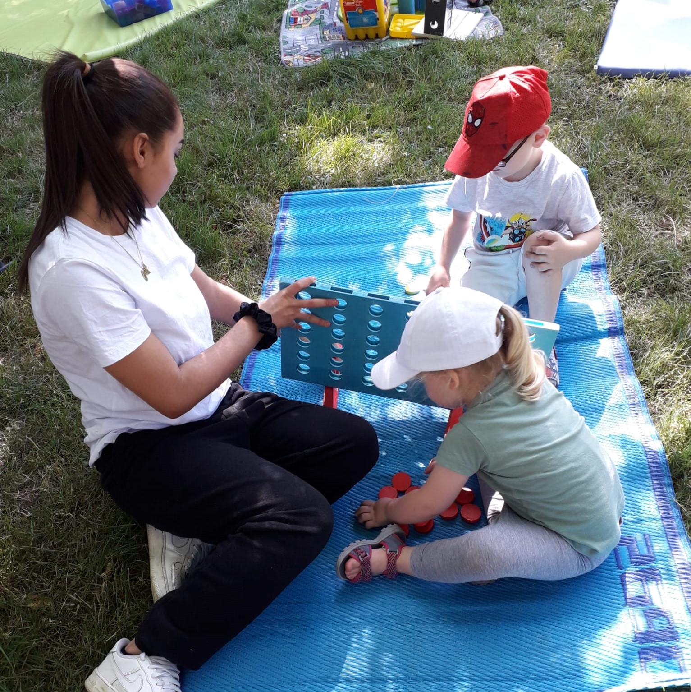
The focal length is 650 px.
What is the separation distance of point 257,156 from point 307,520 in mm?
2157

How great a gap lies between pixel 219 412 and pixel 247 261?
113cm

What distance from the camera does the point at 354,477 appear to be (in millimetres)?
1911

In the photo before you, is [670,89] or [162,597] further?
[670,89]

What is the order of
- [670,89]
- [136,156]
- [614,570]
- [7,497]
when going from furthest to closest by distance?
[670,89] → [7,497] → [614,570] → [136,156]

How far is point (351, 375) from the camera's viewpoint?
7.00ft

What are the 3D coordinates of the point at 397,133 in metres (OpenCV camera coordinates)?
(0.27, -1.08, 3.31)

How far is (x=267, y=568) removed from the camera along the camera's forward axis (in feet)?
5.13

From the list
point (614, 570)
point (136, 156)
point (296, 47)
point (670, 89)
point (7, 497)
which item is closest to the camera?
point (136, 156)

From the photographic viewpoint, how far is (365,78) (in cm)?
366

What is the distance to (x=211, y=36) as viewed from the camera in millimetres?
4105

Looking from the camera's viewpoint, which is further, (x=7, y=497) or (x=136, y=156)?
(x=7, y=497)

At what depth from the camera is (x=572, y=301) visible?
2.43m

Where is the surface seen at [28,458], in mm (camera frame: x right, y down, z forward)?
(-1065, 376, 2191)

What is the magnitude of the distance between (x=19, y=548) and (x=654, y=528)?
1835 mm

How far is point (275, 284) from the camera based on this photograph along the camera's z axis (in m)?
2.63

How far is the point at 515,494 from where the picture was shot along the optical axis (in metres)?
1.63

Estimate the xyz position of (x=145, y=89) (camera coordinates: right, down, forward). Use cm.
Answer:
(-43, -55, 141)

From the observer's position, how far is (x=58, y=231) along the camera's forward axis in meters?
1.43

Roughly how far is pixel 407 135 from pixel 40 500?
7.71 ft

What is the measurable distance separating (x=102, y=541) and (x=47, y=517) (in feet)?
0.70

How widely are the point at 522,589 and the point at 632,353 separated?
0.98 m

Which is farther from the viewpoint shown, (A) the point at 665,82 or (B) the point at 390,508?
(A) the point at 665,82
